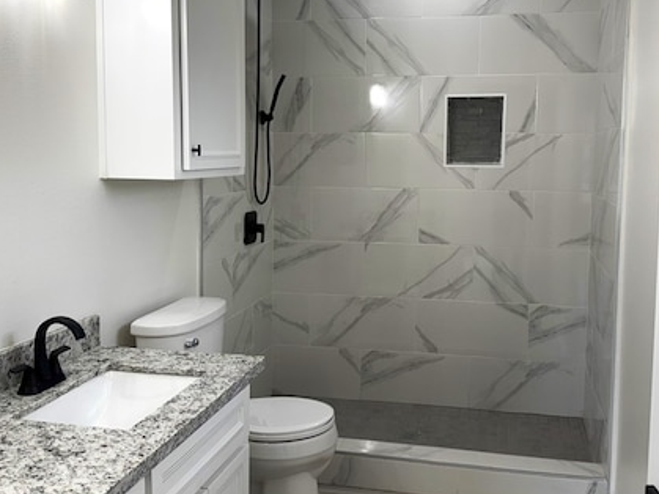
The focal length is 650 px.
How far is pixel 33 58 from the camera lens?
178 cm

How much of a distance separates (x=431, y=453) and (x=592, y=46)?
213cm

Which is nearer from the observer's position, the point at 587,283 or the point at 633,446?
the point at 633,446

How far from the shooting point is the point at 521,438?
3226 mm

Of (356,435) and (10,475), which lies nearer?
(10,475)

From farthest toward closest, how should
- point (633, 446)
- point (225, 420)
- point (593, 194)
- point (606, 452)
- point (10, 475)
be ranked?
point (593, 194)
point (606, 452)
point (633, 446)
point (225, 420)
point (10, 475)

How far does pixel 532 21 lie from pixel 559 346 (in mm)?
1715

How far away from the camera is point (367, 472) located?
9.52 feet

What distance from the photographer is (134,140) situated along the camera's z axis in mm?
2058

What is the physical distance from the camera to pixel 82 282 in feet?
6.65

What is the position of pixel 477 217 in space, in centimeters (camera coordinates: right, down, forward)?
(80, -16, 346)

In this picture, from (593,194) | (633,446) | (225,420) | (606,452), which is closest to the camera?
(225,420)

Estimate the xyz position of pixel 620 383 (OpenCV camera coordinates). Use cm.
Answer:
(112, 52, 247)

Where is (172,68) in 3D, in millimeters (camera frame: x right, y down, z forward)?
(-483, -552, 2013)

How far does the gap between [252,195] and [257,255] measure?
1.07ft

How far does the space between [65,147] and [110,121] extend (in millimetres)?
195

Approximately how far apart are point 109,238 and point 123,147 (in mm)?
300

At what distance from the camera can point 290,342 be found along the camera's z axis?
3.82m

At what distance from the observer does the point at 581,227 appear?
3332mm

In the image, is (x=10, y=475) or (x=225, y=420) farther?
(x=225, y=420)

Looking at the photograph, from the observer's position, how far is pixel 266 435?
2397 mm

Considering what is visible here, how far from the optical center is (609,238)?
2.68 meters

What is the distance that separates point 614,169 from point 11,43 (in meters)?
2.19
